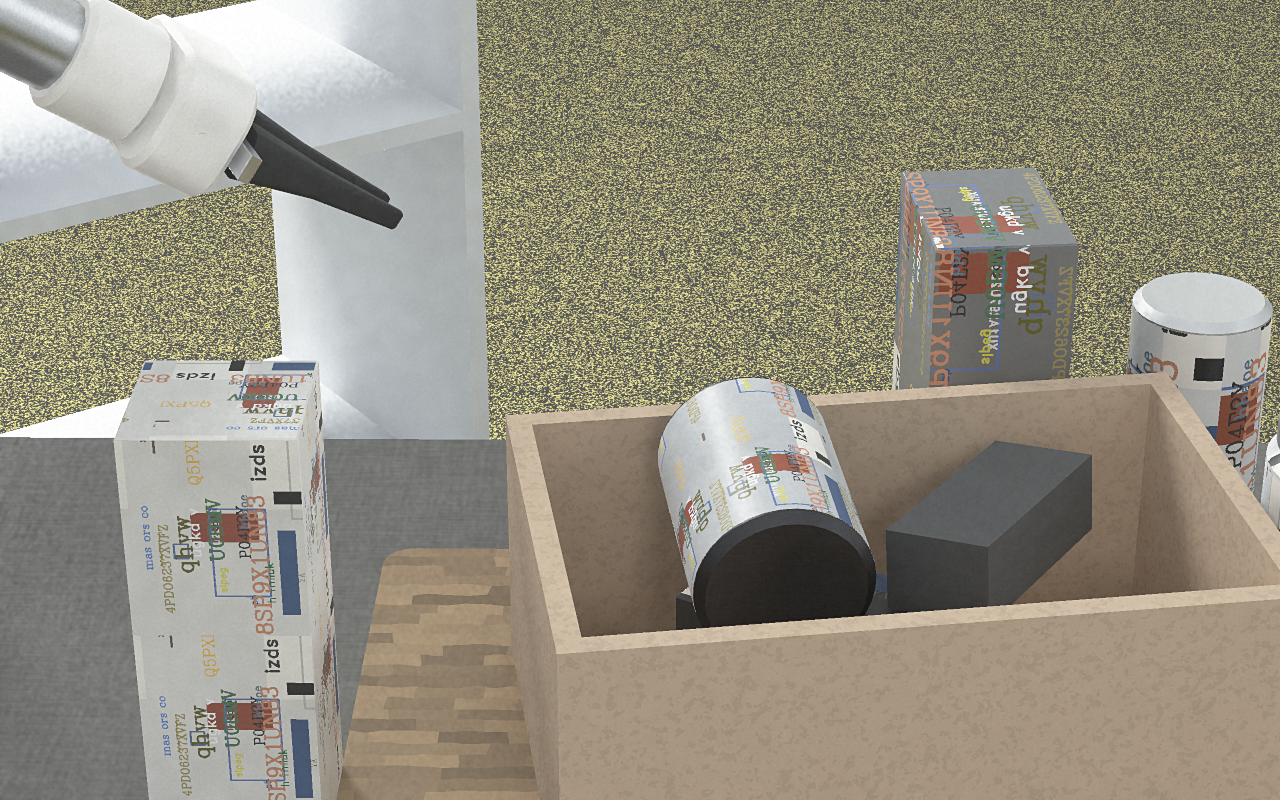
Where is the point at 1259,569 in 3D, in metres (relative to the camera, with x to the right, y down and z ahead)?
(0.250, 0.068, 1.112)

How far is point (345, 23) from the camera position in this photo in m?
2.119

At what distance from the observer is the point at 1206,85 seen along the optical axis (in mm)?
3931

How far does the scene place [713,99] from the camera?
3885 millimetres

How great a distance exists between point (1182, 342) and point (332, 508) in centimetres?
42.7

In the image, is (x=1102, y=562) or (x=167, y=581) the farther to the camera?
(x=1102, y=562)

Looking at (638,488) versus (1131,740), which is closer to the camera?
(1131,740)

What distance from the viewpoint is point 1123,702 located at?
1081mm

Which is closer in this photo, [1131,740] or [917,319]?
[1131,740]

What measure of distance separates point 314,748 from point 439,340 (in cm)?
104.9

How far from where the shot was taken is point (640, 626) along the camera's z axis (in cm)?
125.7

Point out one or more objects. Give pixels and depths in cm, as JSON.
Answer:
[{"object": "box", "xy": [231, 580], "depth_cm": 106.1}, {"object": "block", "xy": [989, 529], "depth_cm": 112.6}]

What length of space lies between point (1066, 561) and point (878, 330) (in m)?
1.934

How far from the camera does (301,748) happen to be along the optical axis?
1095mm

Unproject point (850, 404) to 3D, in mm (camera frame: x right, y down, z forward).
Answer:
(93, 2, 1221)

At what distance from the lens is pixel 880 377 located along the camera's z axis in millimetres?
3089

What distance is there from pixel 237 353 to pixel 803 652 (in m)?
2.168

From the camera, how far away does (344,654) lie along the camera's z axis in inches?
49.72
